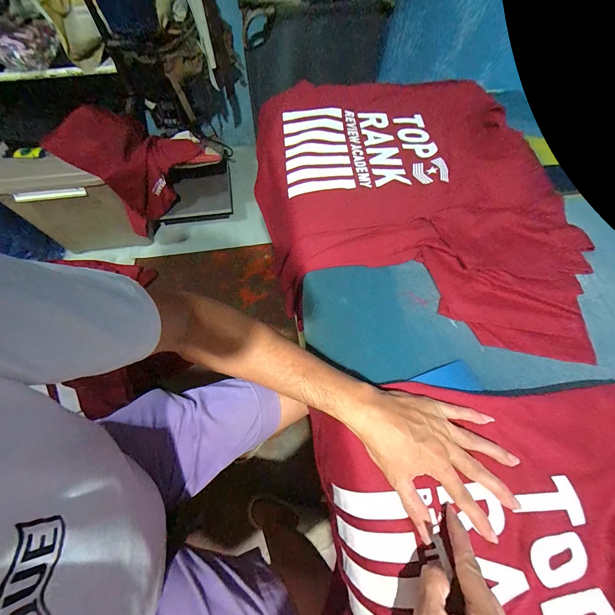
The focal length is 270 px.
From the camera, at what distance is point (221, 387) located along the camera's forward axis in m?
0.53

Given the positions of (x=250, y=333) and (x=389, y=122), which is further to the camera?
(x=389, y=122)

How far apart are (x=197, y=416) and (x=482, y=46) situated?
1.29 m

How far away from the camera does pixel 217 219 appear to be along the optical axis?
4.511 ft

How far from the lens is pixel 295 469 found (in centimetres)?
91.9

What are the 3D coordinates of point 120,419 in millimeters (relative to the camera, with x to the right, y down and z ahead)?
(-311, 187, 455)

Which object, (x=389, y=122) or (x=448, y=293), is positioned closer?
(x=448, y=293)

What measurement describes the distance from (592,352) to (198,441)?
2.046 feet

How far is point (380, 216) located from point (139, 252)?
4.173ft

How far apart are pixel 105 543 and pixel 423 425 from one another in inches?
12.80

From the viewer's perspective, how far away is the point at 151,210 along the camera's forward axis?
1.17 metres

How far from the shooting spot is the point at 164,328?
1.039ft

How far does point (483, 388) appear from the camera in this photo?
1.210 ft

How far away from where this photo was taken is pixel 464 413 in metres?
0.34

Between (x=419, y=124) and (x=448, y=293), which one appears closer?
(x=448, y=293)

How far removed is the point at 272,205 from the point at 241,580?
25.27 inches

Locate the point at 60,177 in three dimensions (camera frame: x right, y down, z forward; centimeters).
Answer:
(-86.6, -45.6, 95.9)

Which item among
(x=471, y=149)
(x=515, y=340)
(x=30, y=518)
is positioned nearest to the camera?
(x=30, y=518)

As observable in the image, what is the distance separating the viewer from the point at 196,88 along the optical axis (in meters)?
1.05

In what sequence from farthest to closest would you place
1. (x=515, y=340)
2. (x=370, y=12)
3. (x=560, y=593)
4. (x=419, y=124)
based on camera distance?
1. (x=370, y=12)
2. (x=419, y=124)
3. (x=515, y=340)
4. (x=560, y=593)

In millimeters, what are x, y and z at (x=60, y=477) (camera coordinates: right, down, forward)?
(-193, 132, 213)

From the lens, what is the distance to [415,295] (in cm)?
42.7

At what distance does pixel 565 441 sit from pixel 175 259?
54.52 inches
